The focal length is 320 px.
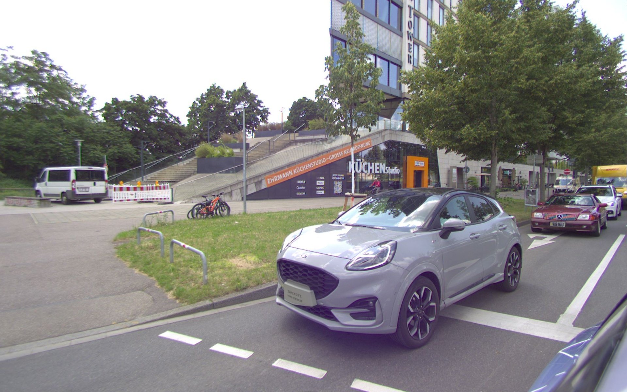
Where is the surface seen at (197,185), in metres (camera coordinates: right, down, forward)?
(-7.93, -0.46, 22.96)

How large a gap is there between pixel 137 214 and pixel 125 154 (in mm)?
29269

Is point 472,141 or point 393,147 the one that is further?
point 393,147

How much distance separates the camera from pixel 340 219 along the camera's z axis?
4565 millimetres

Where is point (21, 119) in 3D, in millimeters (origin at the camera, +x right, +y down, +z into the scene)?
(-33151, -8057, 37291)

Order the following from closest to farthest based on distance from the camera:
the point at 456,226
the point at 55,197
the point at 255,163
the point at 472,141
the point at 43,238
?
the point at 456,226 → the point at 43,238 → the point at 472,141 → the point at 55,197 → the point at 255,163

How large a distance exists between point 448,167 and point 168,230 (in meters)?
38.4

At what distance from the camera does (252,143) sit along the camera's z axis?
3604cm

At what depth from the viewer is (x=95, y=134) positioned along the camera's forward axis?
38960mm

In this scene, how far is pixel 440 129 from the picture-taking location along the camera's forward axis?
49.2 feet

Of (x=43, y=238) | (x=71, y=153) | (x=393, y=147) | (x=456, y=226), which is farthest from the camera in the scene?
(x=393, y=147)

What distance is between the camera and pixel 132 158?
41530 millimetres

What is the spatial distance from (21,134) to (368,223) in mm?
45376

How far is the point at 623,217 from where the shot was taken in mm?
15153

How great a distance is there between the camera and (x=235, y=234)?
28.8 ft

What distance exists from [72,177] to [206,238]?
15303 mm

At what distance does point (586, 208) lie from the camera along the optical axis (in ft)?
33.3

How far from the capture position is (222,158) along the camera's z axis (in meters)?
24.9

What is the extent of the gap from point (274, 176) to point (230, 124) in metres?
33.0

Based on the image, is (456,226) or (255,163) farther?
(255,163)

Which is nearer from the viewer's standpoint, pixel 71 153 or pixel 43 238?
pixel 43 238

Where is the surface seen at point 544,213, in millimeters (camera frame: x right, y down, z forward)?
(7774, 661, 10731)

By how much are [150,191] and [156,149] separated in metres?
30.1
